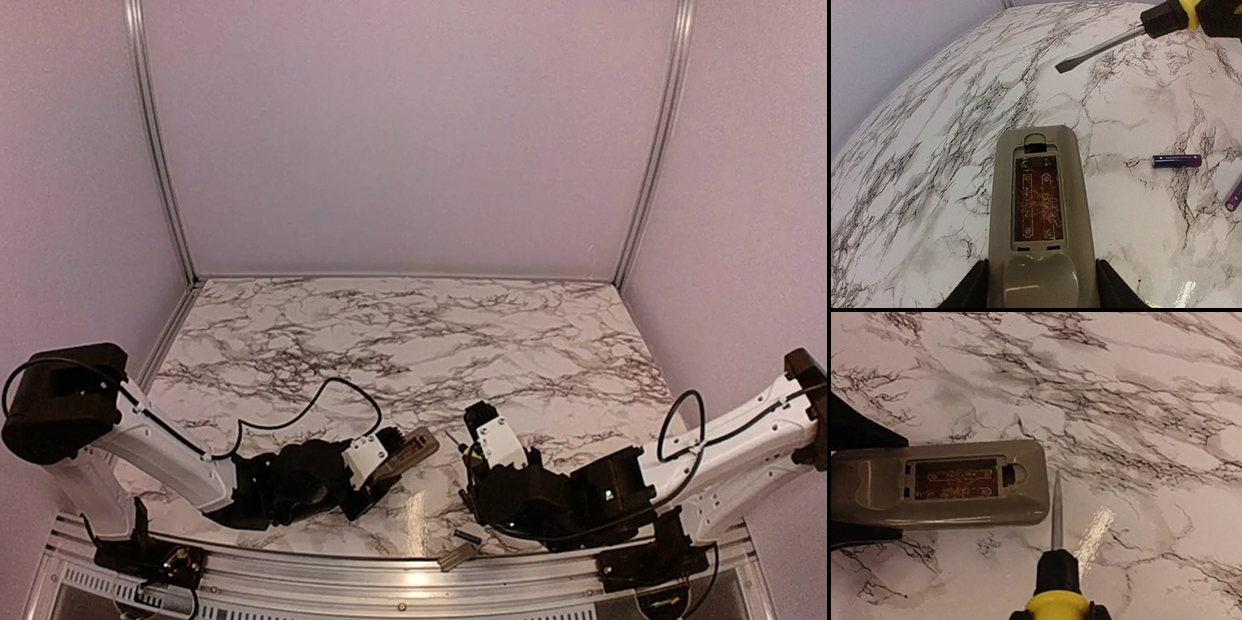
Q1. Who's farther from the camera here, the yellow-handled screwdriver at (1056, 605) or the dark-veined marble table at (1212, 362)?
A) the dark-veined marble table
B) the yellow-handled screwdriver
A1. A) the dark-veined marble table

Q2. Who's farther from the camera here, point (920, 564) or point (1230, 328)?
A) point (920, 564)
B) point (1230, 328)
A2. B) point (1230, 328)

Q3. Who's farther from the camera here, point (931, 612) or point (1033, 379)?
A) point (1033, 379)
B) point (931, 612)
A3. A) point (1033, 379)

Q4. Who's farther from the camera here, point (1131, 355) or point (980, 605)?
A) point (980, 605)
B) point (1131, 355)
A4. B) point (1131, 355)

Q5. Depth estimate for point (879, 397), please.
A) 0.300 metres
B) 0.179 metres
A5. A) 0.300 metres

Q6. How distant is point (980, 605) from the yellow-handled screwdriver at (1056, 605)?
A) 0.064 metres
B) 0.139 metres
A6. B) 0.139 metres

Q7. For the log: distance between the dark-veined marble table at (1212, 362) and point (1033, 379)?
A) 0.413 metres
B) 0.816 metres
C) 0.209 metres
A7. C) 0.209 metres

